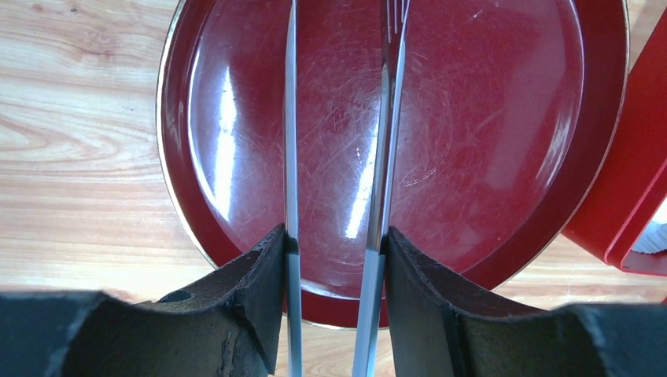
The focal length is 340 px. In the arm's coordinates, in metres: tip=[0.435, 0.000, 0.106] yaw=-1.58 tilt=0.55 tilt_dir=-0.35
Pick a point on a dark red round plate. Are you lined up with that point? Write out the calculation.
Dark red round plate: pixel (513, 88)
Where the gripper would land: (310, 170)
Offset right in the picture ≈ 0.143 m
Offset up in the picture ≈ 0.054 m
Picture right, in the arm's axes = (cos(yaw), sin(yaw)) = (cos(-1.58), sin(-1.58)) = (-0.009, -1.000)
Picture up, in the arm's axes = (-sin(yaw), cos(yaw)) = (1.000, -0.009)
Move = offset right × picture right + offset up × picture up = 0.143 × (-0.009, -1.000) + 0.054 × (1.000, -0.009) = (0.053, -0.143) m
Goal = tip + move = (0.435, 0.000) + (0.053, -0.143) = (0.488, -0.143) m
Length of the move = √(0.053² + (-0.143)²) = 0.153 m
Lined up (within 0.02 m)? 0.153 ≥ 0.02, so no
